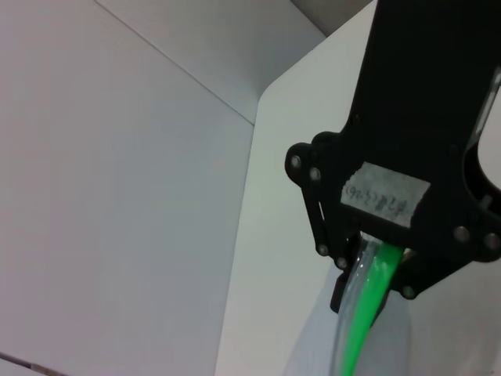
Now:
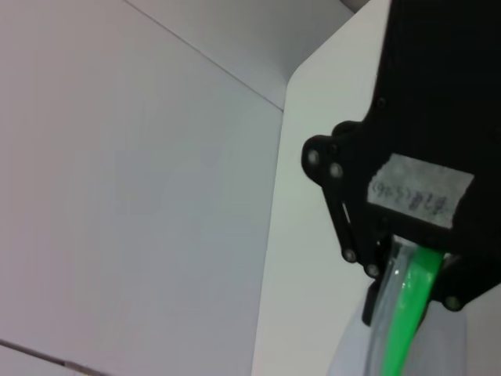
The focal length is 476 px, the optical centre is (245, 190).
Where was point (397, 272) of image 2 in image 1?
[362, 265]
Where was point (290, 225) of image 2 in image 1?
[257, 235]
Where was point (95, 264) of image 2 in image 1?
[64, 264]
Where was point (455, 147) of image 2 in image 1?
[415, 159]
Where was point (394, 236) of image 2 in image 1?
[361, 233]
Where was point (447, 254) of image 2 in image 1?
[407, 250]
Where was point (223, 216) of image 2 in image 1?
[192, 224]
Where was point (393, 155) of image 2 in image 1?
[364, 163]
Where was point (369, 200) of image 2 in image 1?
[342, 201]
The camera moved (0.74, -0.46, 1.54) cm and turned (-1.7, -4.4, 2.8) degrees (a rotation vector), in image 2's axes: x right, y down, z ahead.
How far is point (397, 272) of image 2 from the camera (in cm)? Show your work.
In image 1: (362, 265)
Lens distortion: small
With the camera's turn undone = (362, 265) rotated by (1.7, 4.4, -2.8) degrees = (404, 245)
Parallax in y = 245 - 272 = -27 px
Pixels from centre = 245 - 190 = 55 px
Depth = (focal length * move down - pixels from centre * move ahead) / parallax = (476 * (-0.46) - 55 * 1.54) / (-27) = (-218.96 - 84.7) / (-27) = -303.66 / (-27) = 11.2 cm
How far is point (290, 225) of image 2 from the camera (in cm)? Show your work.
In image 1: (257, 235)
Lens distortion: small
With the camera's turn undone = (257, 235) rotated by (1.7, 4.4, -2.8) degrees = (295, 219)
Parallax in y = 219 - 225 = -6 px, too small to triangulate
Estimated depth ≈ 48.4 cm
